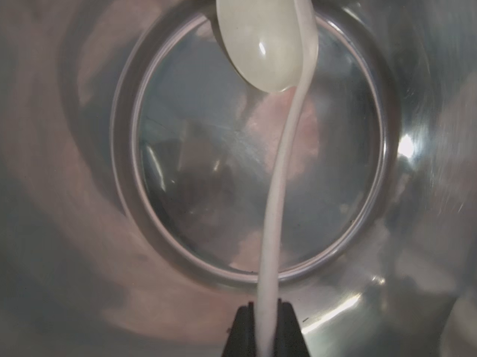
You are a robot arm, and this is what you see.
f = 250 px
(1) Would the gripper still be short of the spoon at pixel (x=258, y=16) after advancing 5 cm in the direction it points? Format: JSON
Solution: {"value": true}
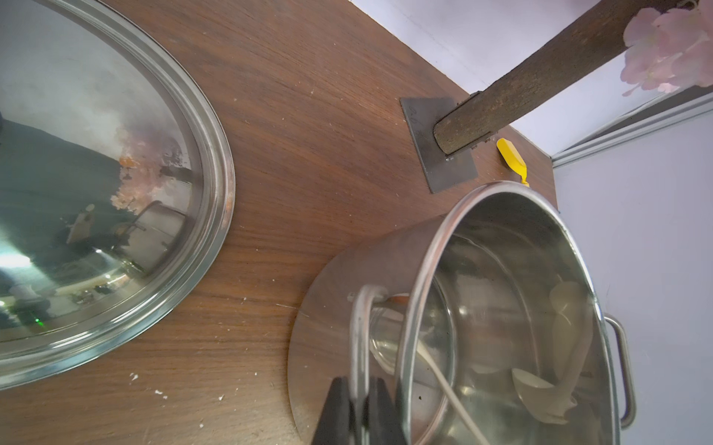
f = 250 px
(2) Would the gripper still be short of the metal base plate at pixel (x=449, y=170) after advancing 51 cm in the direction it points? Format: JSON
Solution: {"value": false}
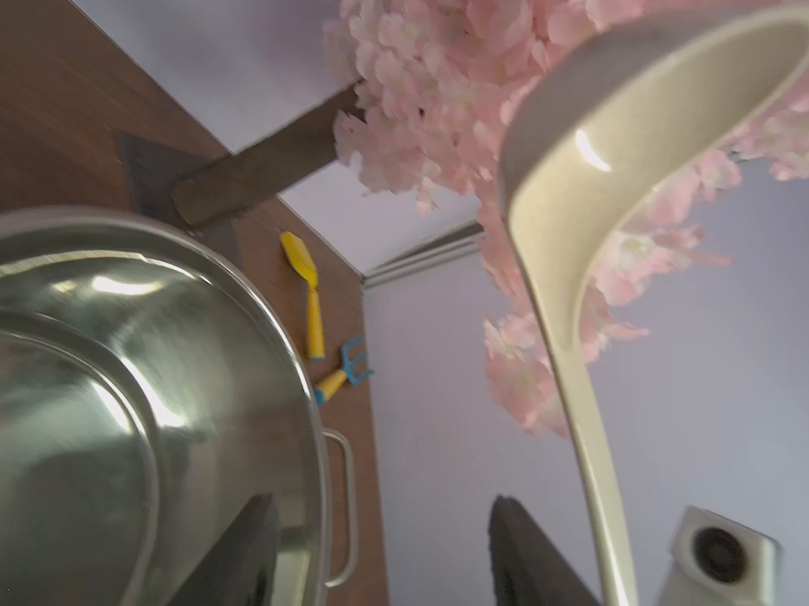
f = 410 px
(3) Would the gripper still be short of the pot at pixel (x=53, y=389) after advancing 7 cm in the direction it points? Format: JSON
Solution: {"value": true}
